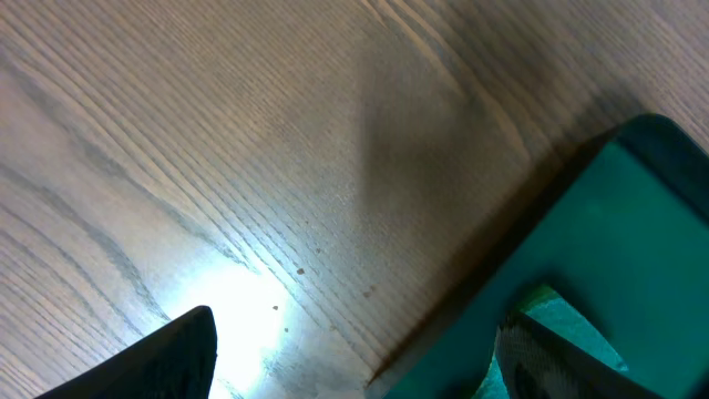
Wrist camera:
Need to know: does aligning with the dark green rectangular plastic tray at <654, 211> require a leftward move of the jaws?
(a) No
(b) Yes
a
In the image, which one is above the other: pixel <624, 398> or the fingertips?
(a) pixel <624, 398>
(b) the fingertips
b
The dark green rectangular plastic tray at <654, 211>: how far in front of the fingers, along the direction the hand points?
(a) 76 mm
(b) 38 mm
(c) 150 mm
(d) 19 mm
c
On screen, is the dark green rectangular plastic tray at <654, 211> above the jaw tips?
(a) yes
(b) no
a
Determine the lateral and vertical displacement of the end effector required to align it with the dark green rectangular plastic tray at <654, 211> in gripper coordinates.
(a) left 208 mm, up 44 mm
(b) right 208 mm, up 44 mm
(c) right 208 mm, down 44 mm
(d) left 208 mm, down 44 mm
c
